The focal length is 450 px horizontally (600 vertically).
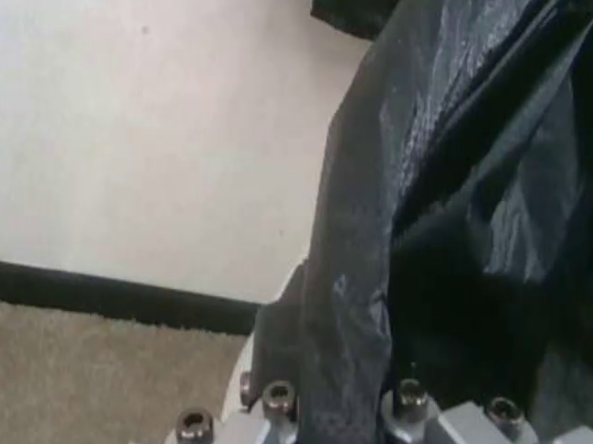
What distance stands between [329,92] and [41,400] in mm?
429

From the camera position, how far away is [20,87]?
421 millimetres

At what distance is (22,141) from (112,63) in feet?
0.398

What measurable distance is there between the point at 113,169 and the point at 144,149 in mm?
41

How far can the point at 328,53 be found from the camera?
0.449 meters

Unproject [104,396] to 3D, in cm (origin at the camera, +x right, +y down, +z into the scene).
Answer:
(-24.3, 16.6, 54.9)

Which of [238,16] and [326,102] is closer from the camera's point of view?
[238,16]

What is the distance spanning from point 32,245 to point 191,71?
27.1 cm

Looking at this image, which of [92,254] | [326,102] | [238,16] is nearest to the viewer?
[238,16]

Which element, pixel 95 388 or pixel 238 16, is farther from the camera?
pixel 95 388

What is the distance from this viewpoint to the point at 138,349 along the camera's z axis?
0.602m

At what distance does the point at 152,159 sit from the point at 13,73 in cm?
14.0

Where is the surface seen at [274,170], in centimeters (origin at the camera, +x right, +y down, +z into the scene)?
(-2.5, -4.4, 52.3)

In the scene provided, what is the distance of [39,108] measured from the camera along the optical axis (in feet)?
1.430

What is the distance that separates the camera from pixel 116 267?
57.6 centimetres

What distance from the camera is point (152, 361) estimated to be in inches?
23.66

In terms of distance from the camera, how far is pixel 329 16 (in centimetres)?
37.7

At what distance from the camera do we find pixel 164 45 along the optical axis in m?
0.419

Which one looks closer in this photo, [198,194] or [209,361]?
[198,194]

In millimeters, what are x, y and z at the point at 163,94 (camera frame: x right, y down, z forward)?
(-132, -94, 448)

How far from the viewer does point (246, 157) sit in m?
0.507

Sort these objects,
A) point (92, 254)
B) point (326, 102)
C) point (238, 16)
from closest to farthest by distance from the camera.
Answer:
point (238, 16) < point (326, 102) < point (92, 254)

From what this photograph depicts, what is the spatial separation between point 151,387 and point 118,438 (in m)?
0.066
